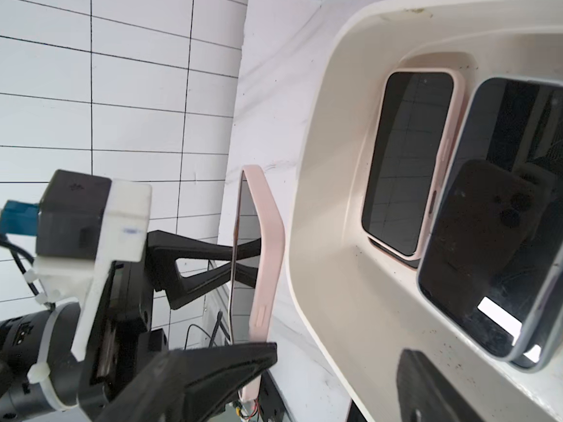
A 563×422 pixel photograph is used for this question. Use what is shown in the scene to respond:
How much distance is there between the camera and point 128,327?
0.205m

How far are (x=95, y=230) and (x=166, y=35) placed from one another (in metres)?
0.574

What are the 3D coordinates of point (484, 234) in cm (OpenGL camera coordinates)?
(12.7, -1.3, -20.1)

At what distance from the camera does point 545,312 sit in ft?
0.594

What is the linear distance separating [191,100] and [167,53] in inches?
3.75

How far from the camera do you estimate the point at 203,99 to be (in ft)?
2.276

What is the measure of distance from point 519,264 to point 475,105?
0.302ft

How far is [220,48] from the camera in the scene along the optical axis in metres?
0.668

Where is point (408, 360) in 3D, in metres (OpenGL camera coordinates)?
(0.037, -0.040, -0.097)

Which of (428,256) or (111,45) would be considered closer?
(428,256)

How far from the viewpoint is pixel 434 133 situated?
255 mm

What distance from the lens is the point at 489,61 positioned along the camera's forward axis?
233 millimetres

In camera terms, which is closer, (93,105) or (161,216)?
(93,105)

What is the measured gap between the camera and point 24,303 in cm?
67.2

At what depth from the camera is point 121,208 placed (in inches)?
6.47

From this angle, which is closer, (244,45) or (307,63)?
(307,63)

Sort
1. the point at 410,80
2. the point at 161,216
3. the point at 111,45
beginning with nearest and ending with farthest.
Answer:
the point at 410,80 < the point at 111,45 < the point at 161,216

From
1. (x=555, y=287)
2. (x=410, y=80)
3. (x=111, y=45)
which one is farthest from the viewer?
(x=111, y=45)

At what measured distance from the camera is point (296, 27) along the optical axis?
1.568 feet

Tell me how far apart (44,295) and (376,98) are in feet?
0.970

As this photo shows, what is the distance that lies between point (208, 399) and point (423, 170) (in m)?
0.217

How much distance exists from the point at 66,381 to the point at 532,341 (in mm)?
263

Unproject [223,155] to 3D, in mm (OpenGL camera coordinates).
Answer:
(-137, 124, -766)
